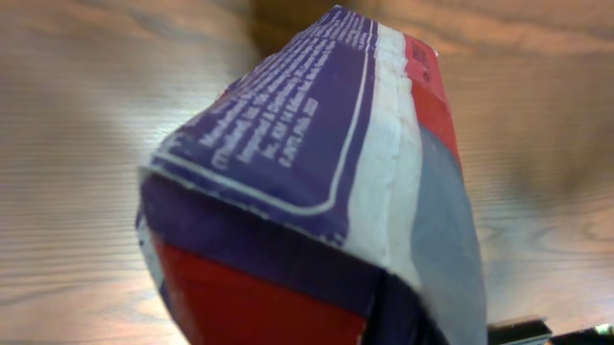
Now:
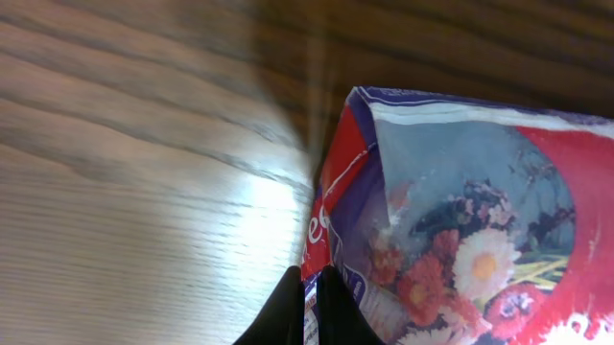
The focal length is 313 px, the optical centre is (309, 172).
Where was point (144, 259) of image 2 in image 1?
[40, 108]
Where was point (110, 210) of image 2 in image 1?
out of view
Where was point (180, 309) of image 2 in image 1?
[88, 156]
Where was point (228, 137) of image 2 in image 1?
out of view
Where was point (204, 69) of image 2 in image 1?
out of view
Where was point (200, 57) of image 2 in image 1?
out of view
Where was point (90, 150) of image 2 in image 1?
out of view
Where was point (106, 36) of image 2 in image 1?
out of view
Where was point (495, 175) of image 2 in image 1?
out of view
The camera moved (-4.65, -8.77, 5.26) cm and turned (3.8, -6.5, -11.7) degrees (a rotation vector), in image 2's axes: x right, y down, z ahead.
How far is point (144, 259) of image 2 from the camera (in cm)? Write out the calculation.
In image 1: (40, 108)
Lens distortion: small
Without the rotation = (40, 108) rotated by (-3.8, 6.5, 11.7) degrees = (114, 89)
Disparity in y = 89 - 259 = -170 px
Pixels from centre = 89 - 172 = -83 px
Depth = (focal length * move down - pixels from centre * move ahead) / disparity = (313 * (-8.77) - (-83) * 5.26) / (-170) = (-2745.01 - (-436.58)) / (-170) = -2308.43 / (-170) = 13.6 cm
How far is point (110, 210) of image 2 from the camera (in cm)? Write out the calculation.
In image 1: out of view, so can't triangulate
Estimated depth: about 12.1 cm
